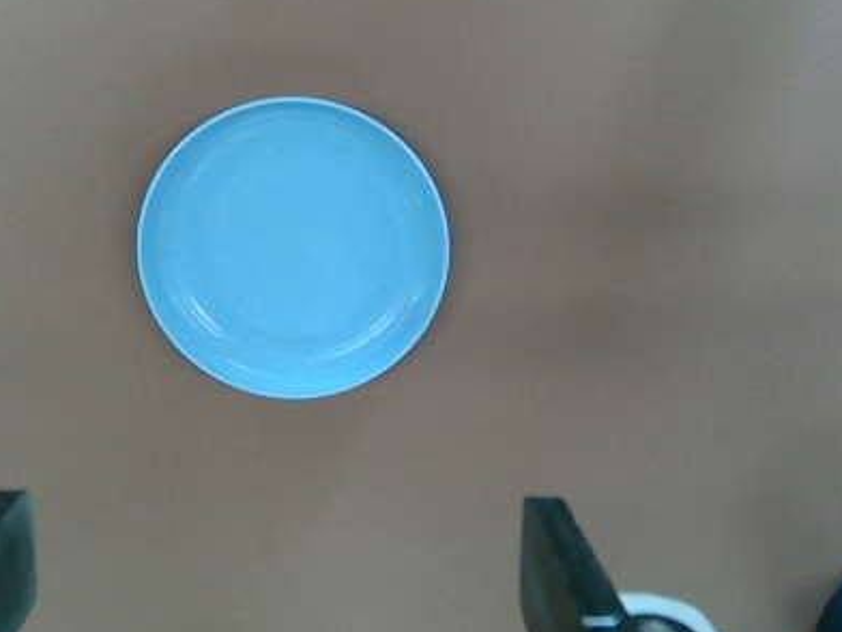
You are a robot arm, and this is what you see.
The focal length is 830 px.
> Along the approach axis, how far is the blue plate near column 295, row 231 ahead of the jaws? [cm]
38.4 centimeters
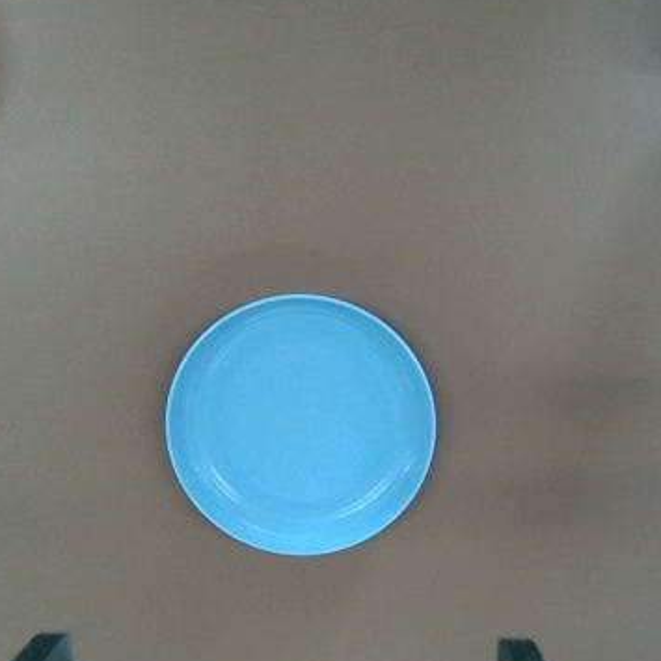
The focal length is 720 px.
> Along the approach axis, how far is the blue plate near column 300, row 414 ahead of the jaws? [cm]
38.5 centimeters
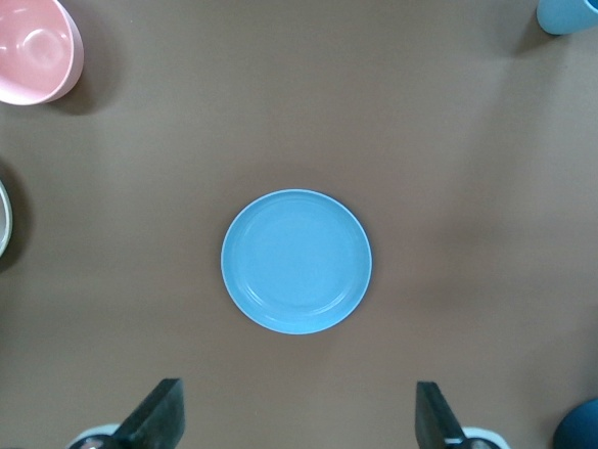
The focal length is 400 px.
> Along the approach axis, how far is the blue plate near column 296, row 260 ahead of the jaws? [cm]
37.9 centimeters
